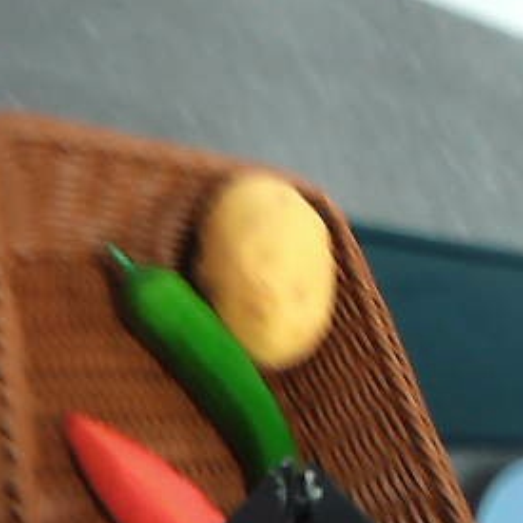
Swinging the camera to the right, is the wicker basket at pixel [16, 430] lost from view later or earlier than the middle of the current shot?
Earlier
Does nudging the carrot toward the left edge of the picture mean closing in on the round yellow fruit at pixel [267, 269] sideways?
No
If the robot shifts sideways to the camera's left, does it go toward or away from the carrot?
Toward
With y measured upward from the image's bottom edge, which of the round yellow fruit at pixel [267, 269] or the carrot comes first when sorting by y ascending?
The carrot
